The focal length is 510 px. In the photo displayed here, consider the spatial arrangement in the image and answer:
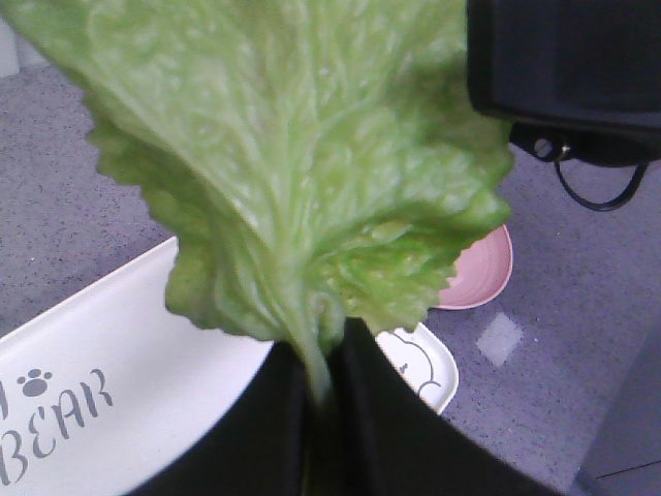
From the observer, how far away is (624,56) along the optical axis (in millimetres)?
103

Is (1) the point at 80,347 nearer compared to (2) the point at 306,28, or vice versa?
(2) the point at 306,28

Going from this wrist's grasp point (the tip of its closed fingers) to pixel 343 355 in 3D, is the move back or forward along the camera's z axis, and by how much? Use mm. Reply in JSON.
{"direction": "back", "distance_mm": 22}

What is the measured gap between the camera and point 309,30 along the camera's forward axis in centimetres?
10.1

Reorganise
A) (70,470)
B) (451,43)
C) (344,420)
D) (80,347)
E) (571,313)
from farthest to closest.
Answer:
(571,313)
(80,347)
(70,470)
(451,43)
(344,420)

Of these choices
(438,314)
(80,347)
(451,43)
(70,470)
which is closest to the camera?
(451,43)

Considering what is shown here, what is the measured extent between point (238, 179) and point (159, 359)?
0.348 meters

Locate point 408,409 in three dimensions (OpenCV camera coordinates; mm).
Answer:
(14, 28, 79)

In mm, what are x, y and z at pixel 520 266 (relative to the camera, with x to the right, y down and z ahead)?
(232, 45, 590)

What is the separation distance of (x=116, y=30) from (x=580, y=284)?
62.2 cm

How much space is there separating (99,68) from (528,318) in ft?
1.775

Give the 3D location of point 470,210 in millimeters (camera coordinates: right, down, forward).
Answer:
(35, -4, 117)

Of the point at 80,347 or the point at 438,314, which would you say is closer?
the point at 80,347

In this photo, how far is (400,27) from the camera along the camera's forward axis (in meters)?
0.108

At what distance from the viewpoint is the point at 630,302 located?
23.92 inches

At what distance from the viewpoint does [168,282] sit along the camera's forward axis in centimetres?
11.9

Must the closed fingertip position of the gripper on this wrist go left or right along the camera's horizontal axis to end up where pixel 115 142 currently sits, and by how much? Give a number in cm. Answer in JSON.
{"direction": "left", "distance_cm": 4.3}

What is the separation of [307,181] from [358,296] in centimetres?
3.5

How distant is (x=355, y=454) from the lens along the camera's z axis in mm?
76

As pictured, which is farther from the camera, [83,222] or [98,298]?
[83,222]

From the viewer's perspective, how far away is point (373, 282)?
0.403 ft

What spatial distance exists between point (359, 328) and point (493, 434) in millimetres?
410

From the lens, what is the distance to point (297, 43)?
0.100 metres

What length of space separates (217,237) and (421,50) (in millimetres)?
59

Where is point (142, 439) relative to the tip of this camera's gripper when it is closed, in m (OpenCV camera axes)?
(-0.126, 0.123, 0.251)

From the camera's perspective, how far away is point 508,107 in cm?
9.7

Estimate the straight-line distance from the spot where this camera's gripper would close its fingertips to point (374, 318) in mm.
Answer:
17
